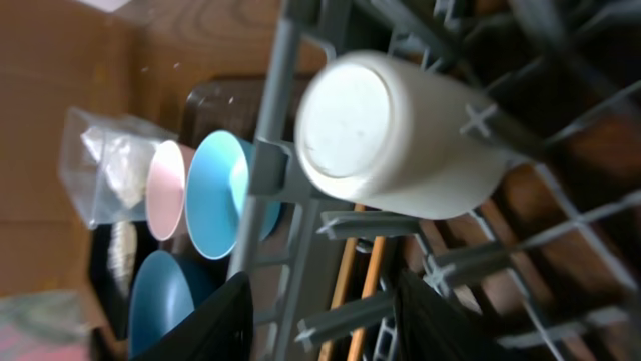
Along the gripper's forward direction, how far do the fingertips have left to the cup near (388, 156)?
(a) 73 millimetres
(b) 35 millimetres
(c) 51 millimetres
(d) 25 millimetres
b
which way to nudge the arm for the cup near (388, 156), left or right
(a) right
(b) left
a
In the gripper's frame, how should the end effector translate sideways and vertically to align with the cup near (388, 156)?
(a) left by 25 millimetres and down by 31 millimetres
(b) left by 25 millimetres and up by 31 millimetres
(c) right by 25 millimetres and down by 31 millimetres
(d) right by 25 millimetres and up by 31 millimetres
d
